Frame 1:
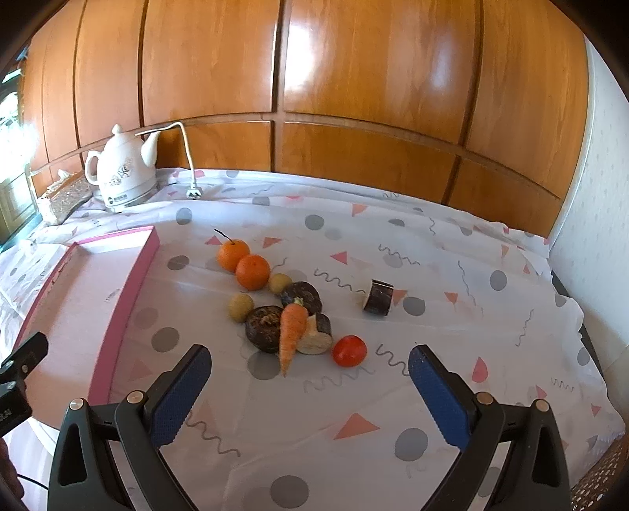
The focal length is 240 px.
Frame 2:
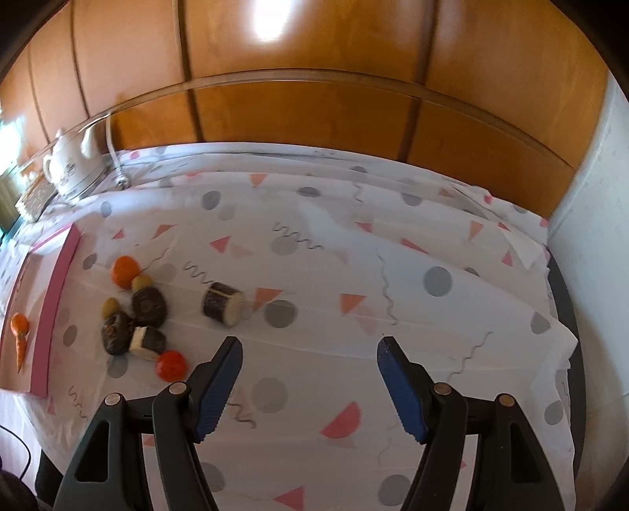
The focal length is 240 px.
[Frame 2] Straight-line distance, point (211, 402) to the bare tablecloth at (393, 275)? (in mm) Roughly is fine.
215
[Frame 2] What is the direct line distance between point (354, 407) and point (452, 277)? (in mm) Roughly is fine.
154
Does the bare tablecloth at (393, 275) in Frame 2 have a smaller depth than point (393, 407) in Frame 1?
nope
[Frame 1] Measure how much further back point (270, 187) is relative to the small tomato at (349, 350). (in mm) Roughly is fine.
257
